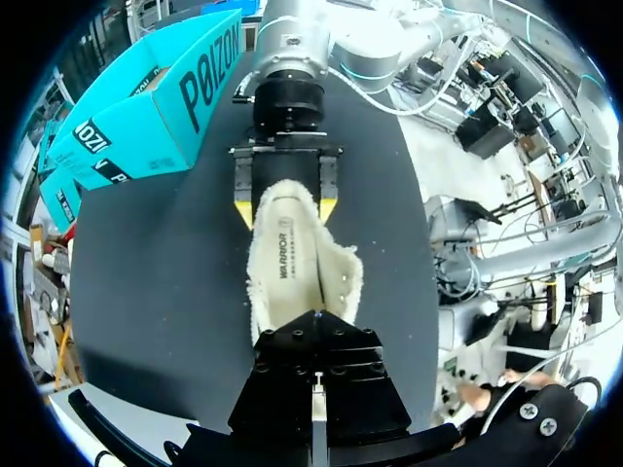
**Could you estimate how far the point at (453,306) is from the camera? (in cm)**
78.3

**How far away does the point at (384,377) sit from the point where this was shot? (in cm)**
6.1

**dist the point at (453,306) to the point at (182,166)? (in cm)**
108.8

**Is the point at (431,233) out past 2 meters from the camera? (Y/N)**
N.

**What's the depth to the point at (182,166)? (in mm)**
240

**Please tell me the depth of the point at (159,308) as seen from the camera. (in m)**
0.198

